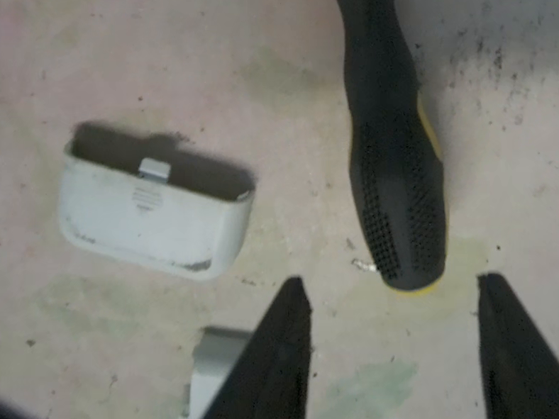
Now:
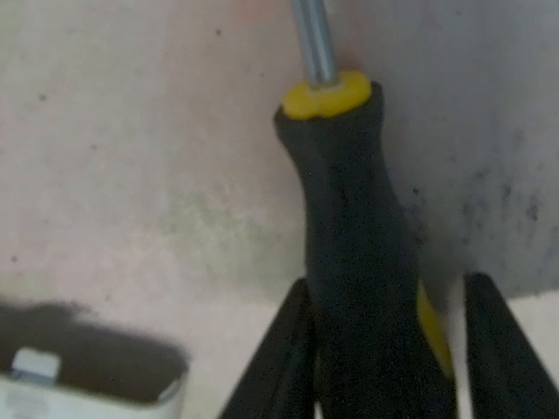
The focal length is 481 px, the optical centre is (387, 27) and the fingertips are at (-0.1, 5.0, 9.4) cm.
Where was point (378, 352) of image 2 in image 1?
[392, 129]
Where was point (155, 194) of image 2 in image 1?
[241, 48]
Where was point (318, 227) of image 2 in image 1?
[353, 45]
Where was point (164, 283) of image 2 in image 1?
[242, 118]
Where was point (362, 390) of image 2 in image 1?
[381, 157]
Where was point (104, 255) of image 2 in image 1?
[202, 96]
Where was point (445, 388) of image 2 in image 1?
[438, 168]
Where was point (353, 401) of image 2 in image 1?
[375, 165]
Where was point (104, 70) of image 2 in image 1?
out of view
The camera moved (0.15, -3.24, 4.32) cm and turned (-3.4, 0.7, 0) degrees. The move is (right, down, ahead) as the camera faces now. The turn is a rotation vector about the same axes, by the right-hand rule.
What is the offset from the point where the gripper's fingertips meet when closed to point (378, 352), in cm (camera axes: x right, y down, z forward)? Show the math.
Match in image 1: (392, 129)
Lens distortion: small
Corrected for the turn = (392, 129) rotated by (3.4, -0.7, 0) degrees = (386, 100)
Disparity in y = 100 - 352 = -252 px
Pixels from centre = 100 - 27 = 73 px
Depth = (focal length × move down - pixels from centre × move ahead) / disparity = (481 × (-3.24) - 73 × 4.32) / (-252) = (-1558.44 - 315.36) / (-252) = -1873.8 / (-252) = 7.4 cm
Right of the camera ≈ -0.2 cm
Down from the camera ≈ 4.7 cm
Offset = (right, down, depth) - fingertips = (-0.2, 4.7, 7.4) - (-0.1, 5.0, 9.4) = (-0.1, -0.3, -2.0) cm
Between the fingers? maybe
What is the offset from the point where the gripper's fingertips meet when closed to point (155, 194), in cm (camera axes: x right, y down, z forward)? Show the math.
Match in image 1: (241, 48)
Lens distortion: small
Corrected for the turn = (241, 48) rotated by (3.4, -0.7, 0) degrees = (235, 19)
Disparity in y = 19 - 194 = -175 px
Pixels from centre = 19 - 27 = -8 px
Depth = (focal length × move down - pixels from centre × move ahead) / disparity = (481 × (-3.24) - (-8) × 4.32) / (-175) = (-1558.44 - (-34.56)) / (-175) = -1523.88 / (-175) = 8.7 cm
Right of the camera ≈ -4.2 cm
Down from the camera ≈ 2.8 cm
Offset = (right, down, depth) - fingertips = (-4.2, 2.8, 8.7) - (-0.1, 5.0, 9.4) = (-4.1, -2.2, -0.7) cm
Between the fingers? no
